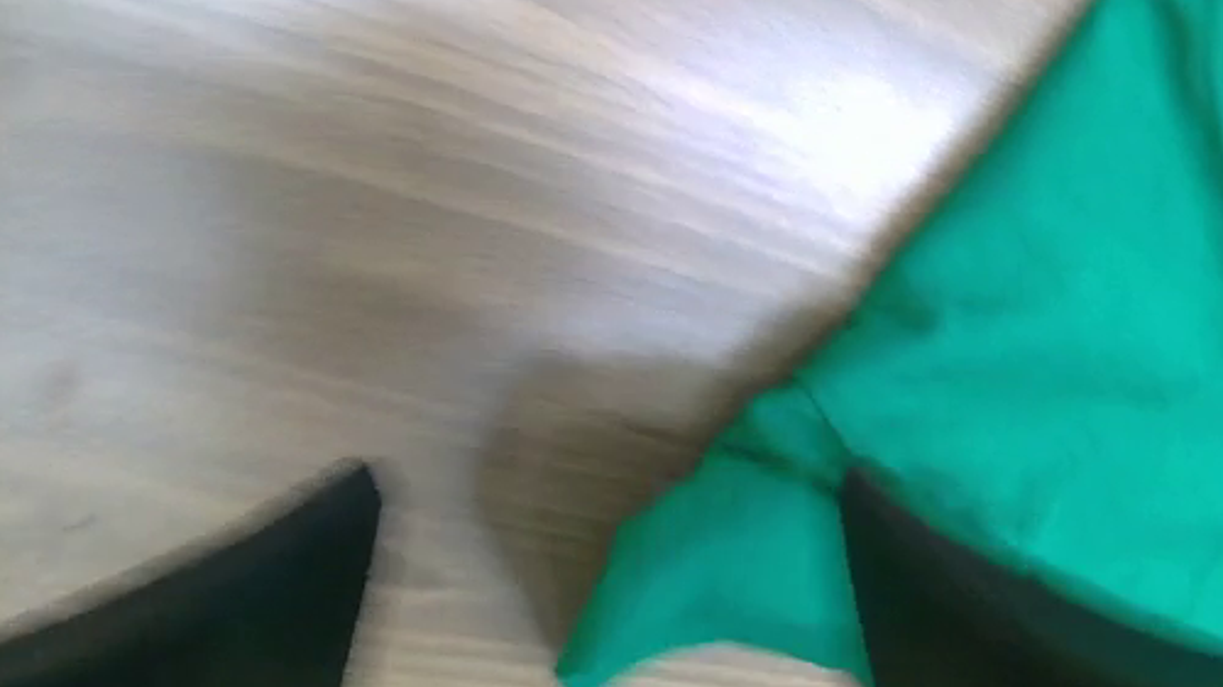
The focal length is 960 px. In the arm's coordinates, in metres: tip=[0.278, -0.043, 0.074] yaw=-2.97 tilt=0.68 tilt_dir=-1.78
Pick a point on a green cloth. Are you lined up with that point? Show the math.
Green cloth: at (1128, 372)
Where the gripper would land if lowered vertically: (533, 364)
Error right in the picture ≈ 0.157 m
Error up in the picture ≈ -0.015 m
Picture right, in the arm's axes = (cos(yaw), sin(yaw)) = (cos(-2.97), sin(-2.97)) = (-0.985, -0.171)
Picture up, in the arm's axes = (-sin(yaw), cos(yaw)) = (0.171, -0.985)
Move = error right × picture right + error up × picture up = 0.157 × (-0.985, -0.171) + (-0.015) × (0.171, -0.985) = (-0.157, -0.012) m
Target = tip + move = (0.278, -0.043) + (-0.157, -0.012) = (0.121, -0.055) m
Length of the move = √((-0.157)² + (-0.012)²) = 0.157 m
Lined up (within 0.02 m)? 0.157 ≥ 0.02, so no
